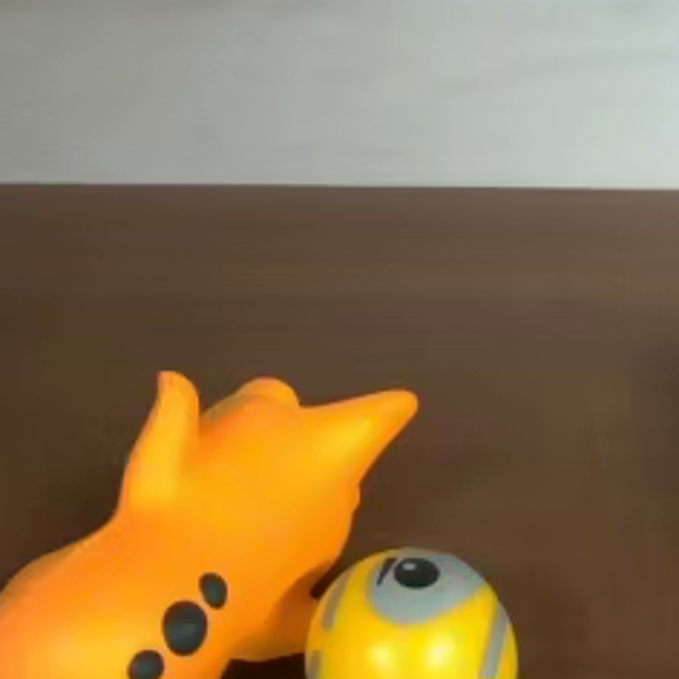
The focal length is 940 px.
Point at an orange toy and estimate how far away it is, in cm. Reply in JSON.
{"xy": [171, 597], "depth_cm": 24.4}
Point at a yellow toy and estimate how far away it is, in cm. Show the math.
Pixel: (409, 648)
Edge pixels: (306, 658), (516, 658)
Size in the image = 516 - 306 = 210 px
Real size ≈ 5.7 cm
Depth = focal length * real size / size in the image = 940 * 5.7 / 210 = 25.5 cm
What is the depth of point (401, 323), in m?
0.470
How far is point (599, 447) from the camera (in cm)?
38.5
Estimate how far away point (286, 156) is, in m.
0.612
